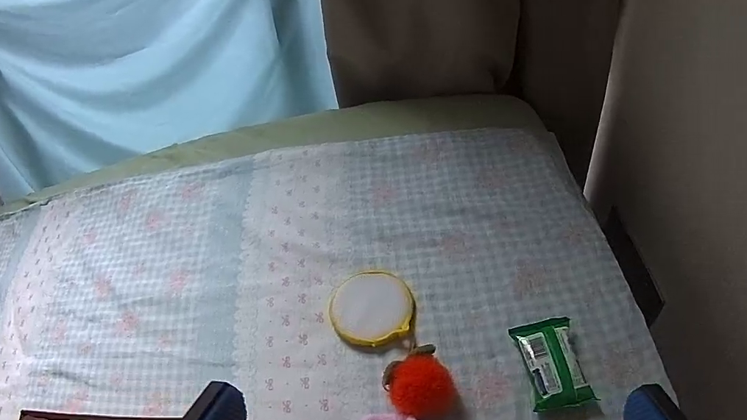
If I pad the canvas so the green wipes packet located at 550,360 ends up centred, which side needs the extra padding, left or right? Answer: right
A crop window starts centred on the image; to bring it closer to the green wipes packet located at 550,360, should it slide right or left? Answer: right
